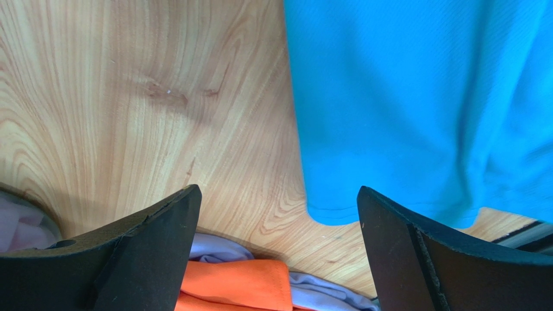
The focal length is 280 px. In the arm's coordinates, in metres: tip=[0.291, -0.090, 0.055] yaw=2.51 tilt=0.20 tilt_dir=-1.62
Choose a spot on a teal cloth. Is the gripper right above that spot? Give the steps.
Teal cloth: at (423, 74)
Going straight down, the gripper lands at: (287, 140)
Gap right in the picture ≈ 0.071 m
Gap up in the picture ≈ 0.051 m
Picture right, in the arm's axes = (cos(yaw), sin(yaw)) = (cos(2.51), sin(2.51)) = (-0.807, 0.590)
Picture up, in the arm's axes = (-sin(yaw), cos(yaw)) = (-0.590, -0.807)
Move = gap right · picture right + gap up · picture up = 0.071 · (-0.807, 0.590) + 0.051 · (-0.590, -0.807) = (-0.087, 0.001) m
Target = tip + move = (0.291, -0.090) + (-0.087, 0.001) = (0.204, -0.089) m
Length of the move = √((-0.087)² + 0.001²) = 0.087 m
Lined up (within 0.02 m)? 0.087 ≥ 0.02, so no
